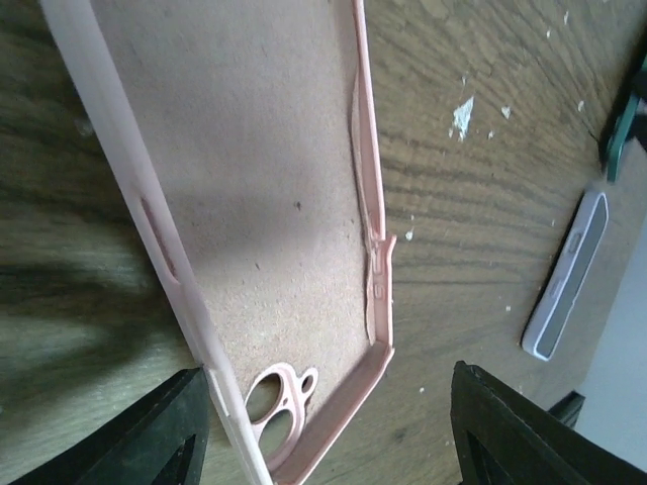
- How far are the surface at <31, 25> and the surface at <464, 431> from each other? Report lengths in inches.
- ~4.5 in
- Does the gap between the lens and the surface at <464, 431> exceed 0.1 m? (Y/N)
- N
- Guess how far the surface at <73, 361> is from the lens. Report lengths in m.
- ~0.090 m
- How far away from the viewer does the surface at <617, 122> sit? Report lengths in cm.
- ~34.3 cm
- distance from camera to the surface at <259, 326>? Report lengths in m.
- ~0.125 m
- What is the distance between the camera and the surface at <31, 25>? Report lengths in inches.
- ~2.7 in
